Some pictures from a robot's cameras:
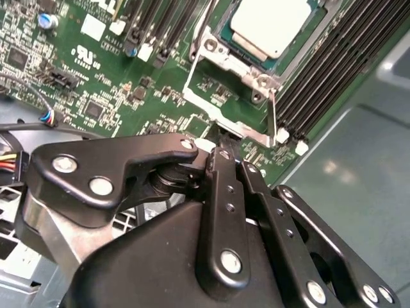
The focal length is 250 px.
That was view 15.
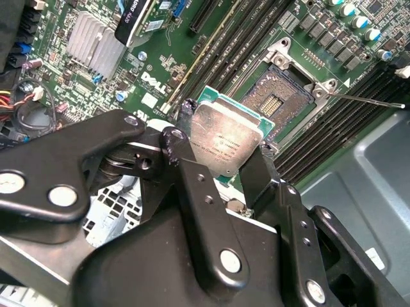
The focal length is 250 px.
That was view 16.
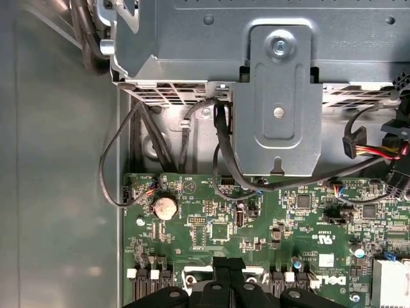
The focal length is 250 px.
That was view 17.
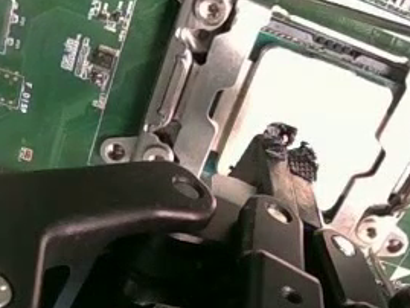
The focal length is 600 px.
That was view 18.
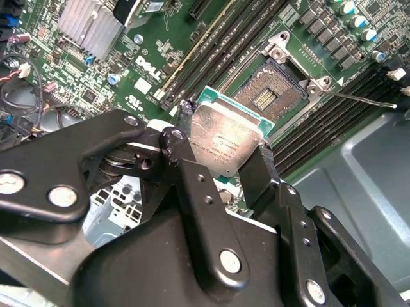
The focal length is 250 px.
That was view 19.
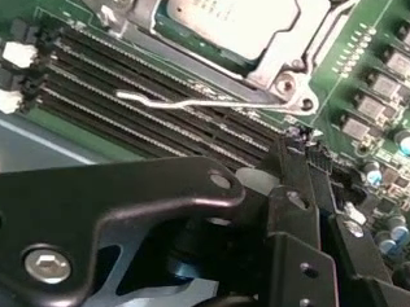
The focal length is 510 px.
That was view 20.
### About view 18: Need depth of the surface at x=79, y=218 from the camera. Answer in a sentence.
From where the picture was taken, the surface at x=79, y=218 is about 0.093 meters away.

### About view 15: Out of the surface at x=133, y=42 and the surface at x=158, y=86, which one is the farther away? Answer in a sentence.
Of the surface at x=133, y=42 and the surface at x=158, y=86, the one farther from the camera is the surface at x=158, y=86.

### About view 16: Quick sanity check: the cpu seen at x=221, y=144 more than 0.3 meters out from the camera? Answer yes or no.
no

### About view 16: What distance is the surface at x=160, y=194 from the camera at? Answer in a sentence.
The camera is separated from the surface at x=160, y=194 by 0.103 meters.

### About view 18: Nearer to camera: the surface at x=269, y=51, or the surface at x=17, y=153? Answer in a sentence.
Comparing the surface at x=269, y=51 with the surface at x=17, y=153, the nearer to the camera is the surface at x=269, y=51.

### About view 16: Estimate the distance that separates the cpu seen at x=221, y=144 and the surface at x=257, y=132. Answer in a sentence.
The cpu seen at x=221, y=144 and the surface at x=257, y=132 sit about 0.021 meters from each other.

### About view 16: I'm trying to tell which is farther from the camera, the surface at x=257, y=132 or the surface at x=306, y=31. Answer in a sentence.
In terms of distance to the camera, between the surface at x=257, y=132 and the surface at x=306, y=31 the larger belongs to the surface at x=306, y=31.

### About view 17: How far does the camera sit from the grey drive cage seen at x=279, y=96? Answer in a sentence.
Measured from the camera, the grey drive cage seen at x=279, y=96 is 0.141 meters away.

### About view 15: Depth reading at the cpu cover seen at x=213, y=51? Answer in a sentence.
Relative to the camera, the cpu cover seen at x=213, y=51 sits at a depth of 0.172 meters.

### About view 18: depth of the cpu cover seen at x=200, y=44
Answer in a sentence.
Along the camera's viewing axis, the cpu cover seen at x=200, y=44 is 0.164 meters out.

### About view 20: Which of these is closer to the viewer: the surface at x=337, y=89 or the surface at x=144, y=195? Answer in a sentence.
Of the surface at x=337, y=89 and the surface at x=144, y=195, the one in front from the camera's view is the surface at x=144, y=195.

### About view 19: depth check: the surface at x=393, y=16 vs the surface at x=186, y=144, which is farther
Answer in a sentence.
For the surface at x=393, y=16 versus the surface at x=186, y=144, the deeper object is the surface at x=393, y=16.

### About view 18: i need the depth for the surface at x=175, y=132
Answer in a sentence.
Along the camera's viewing axis, the surface at x=175, y=132 is 0.176 meters out.

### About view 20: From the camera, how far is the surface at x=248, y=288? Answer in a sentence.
Seen from the camera, the surface at x=248, y=288 lies at a depth of 0.095 meters.

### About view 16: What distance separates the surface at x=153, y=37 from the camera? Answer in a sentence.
The estimated depth of the surface at x=153, y=37 from the camera is 0.220 meters.

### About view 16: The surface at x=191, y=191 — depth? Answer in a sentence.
The range from the camera to the surface at x=191, y=191 is 0.080 meters.

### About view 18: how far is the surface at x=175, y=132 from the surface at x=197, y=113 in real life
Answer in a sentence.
Going straight from the surface at x=197, y=113 to the surface at x=175, y=132 covers 0.010 meters.

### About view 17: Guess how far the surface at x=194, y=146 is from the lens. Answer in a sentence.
The surface at x=194, y=146 sits 0.242 meters from the camera.

